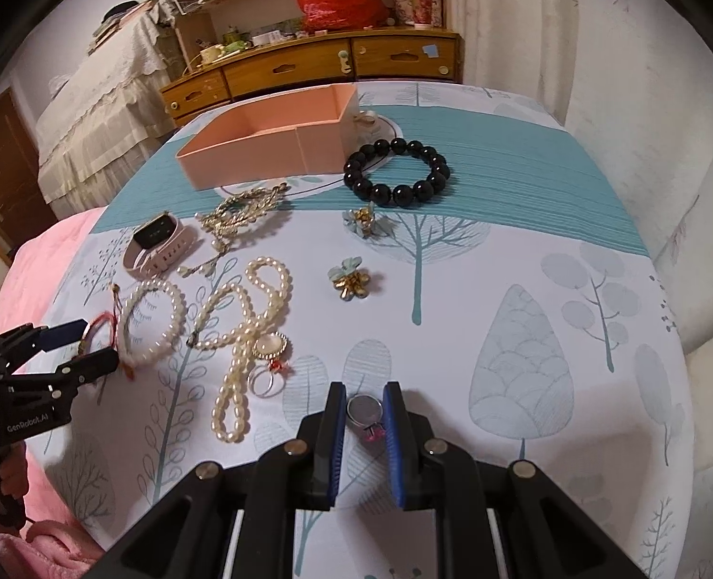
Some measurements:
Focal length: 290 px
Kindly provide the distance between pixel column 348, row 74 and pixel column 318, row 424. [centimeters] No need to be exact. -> 108 centimeters
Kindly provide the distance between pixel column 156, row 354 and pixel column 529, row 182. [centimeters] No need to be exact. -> 32 centimeters
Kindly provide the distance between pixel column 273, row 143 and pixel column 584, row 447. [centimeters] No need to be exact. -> 30 centimeters
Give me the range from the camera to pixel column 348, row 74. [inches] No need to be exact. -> 32 inches
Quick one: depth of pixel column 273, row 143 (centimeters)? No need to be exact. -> 22 centimeters
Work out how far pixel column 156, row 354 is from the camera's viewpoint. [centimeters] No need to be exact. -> 16 centimeters
